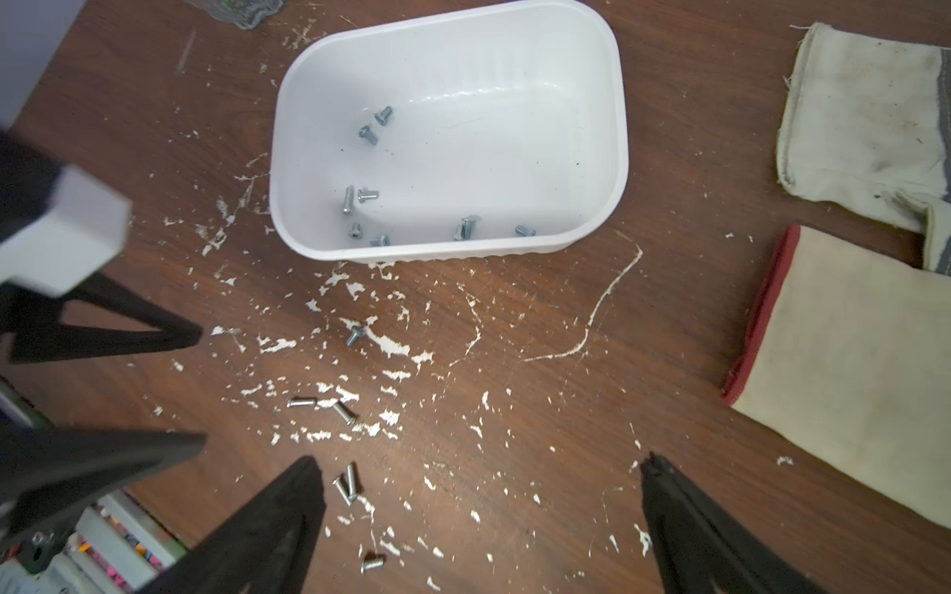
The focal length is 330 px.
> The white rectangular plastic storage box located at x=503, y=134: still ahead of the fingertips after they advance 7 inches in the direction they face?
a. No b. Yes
b
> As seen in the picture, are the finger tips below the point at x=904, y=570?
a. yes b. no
b
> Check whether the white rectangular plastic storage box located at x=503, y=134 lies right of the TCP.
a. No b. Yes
b
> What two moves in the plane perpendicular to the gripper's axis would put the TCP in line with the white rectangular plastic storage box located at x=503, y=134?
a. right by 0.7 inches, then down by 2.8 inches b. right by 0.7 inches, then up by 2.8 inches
b
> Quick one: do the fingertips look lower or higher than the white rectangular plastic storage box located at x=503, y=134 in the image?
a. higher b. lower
b
